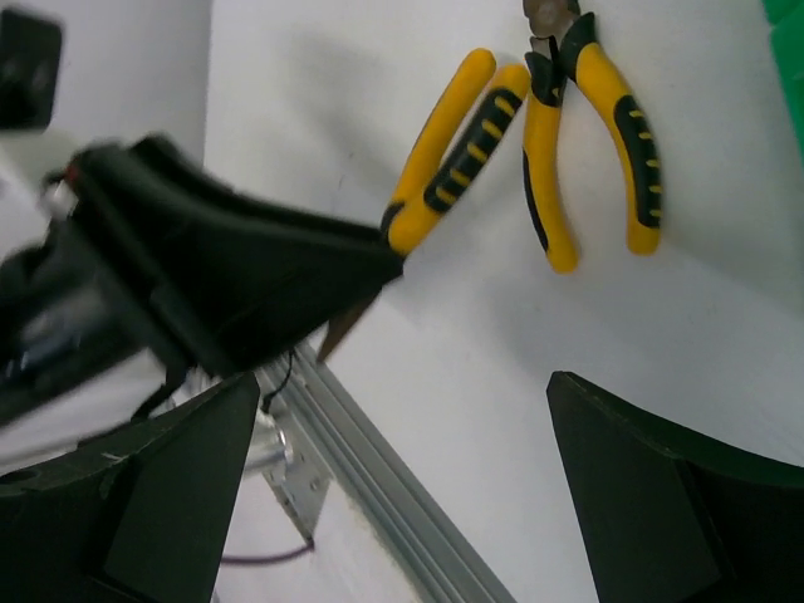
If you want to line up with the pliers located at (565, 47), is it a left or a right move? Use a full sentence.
With respect to the fingers, the pliers located at (565, 47) are located on the right.
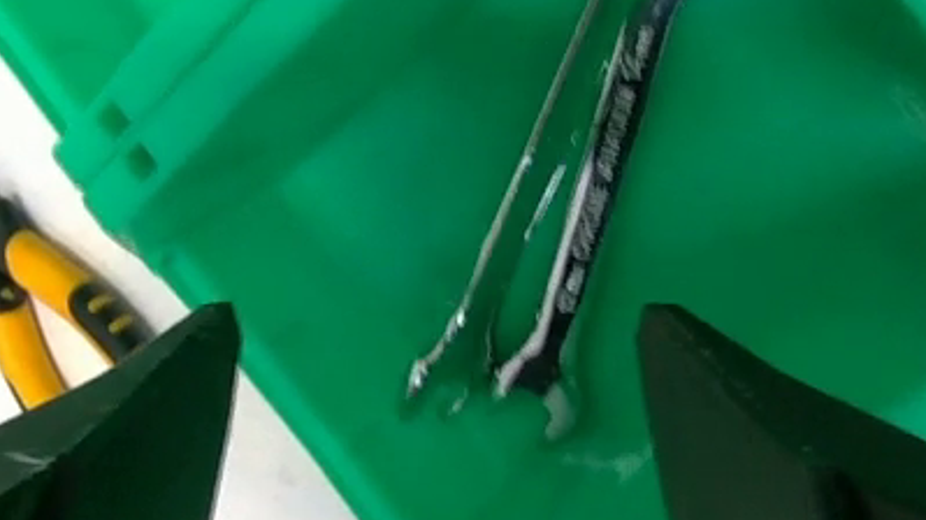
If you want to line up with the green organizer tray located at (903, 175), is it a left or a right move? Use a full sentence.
With respect to the fingers, the green organizer tray located at (903, 175) is located on the right.
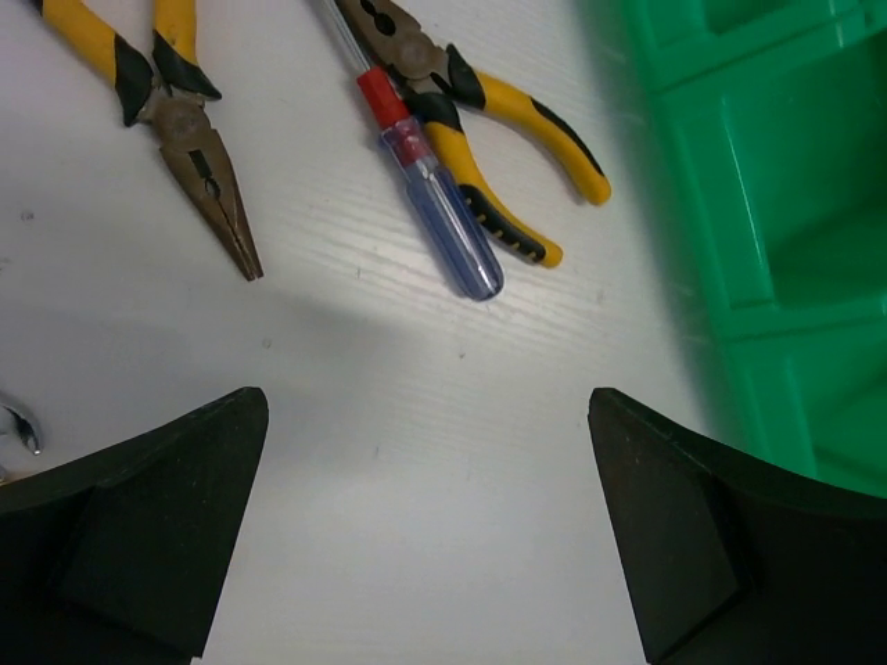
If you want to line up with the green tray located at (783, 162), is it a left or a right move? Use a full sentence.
With respect to the fingers, the green tray located at (783, 162) is located on the right.
